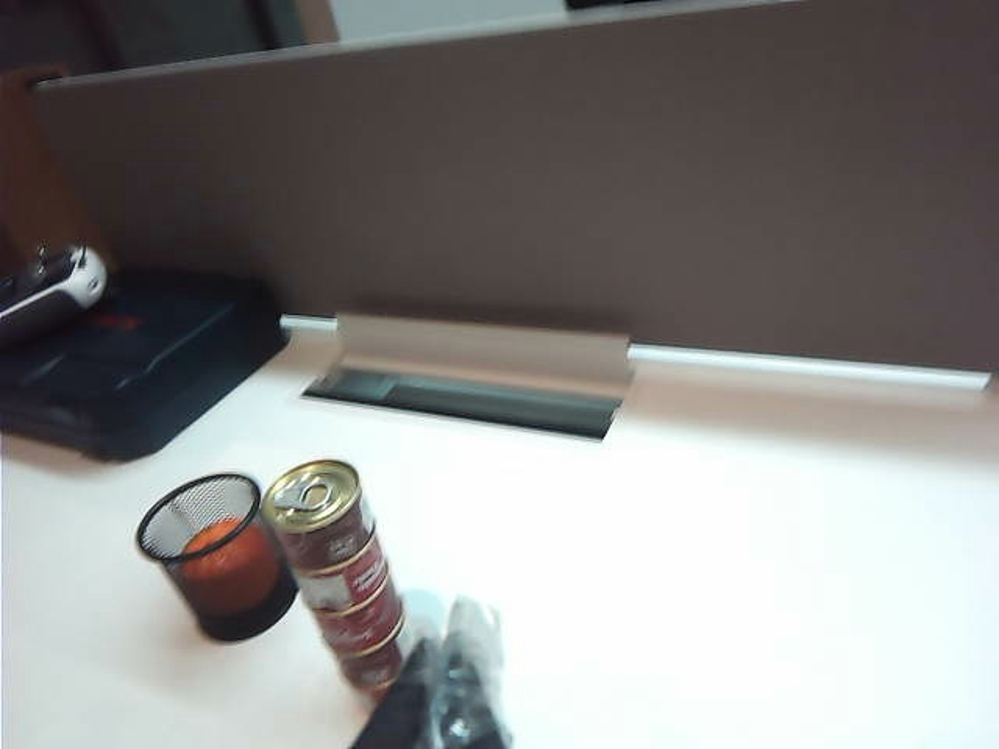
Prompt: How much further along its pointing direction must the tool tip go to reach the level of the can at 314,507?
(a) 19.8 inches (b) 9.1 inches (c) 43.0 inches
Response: b

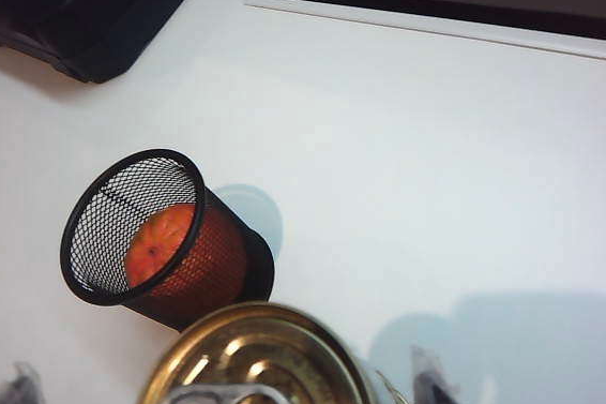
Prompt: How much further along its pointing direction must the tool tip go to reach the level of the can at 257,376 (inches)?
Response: 0.2 inches

